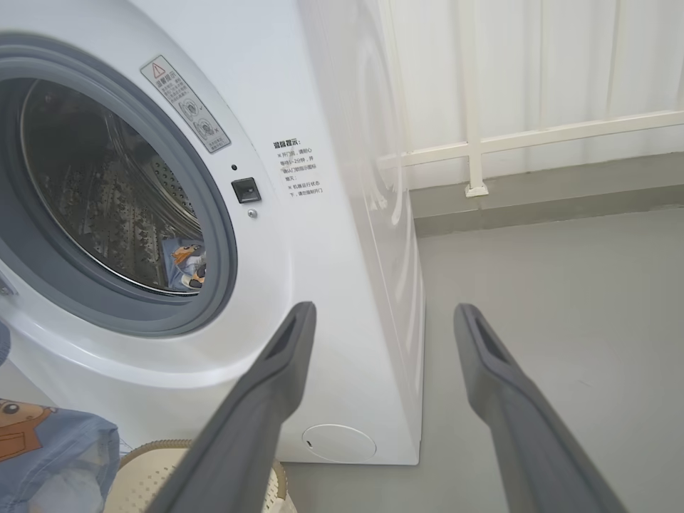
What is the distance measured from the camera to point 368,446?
47.2 centimetres

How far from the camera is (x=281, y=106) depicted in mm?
259

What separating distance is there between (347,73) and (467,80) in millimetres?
705

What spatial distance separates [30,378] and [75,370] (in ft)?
0.345

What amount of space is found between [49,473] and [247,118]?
0.311 m

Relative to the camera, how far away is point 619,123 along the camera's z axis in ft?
2.742

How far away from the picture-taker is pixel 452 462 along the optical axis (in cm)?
48.6

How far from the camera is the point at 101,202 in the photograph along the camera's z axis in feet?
2.048

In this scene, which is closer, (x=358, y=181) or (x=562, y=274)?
(x=358, y=181)

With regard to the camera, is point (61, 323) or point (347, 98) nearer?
point (347, 98)

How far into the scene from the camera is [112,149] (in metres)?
0.662

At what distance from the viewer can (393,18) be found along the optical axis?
82.5cm

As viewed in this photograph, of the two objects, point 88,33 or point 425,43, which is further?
point 425,43

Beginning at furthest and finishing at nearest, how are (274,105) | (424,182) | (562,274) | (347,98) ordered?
(424,182) → (562,274) → (347,98) → (274,105)

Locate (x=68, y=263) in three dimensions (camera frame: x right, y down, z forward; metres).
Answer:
(-0.372, 0.010, 0.499)

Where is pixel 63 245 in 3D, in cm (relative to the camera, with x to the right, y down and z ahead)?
(-38.3, -1.5, 50.5)

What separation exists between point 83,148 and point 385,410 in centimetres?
63.5

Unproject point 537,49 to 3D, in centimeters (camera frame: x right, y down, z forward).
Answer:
(48.6, -51.6, 80.3)

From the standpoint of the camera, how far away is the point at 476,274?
0.823 m

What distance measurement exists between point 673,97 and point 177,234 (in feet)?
3.968

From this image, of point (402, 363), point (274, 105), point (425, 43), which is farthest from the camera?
point (425, 43)

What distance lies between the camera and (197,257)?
0.543 metres

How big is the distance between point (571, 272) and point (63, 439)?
2.850ft
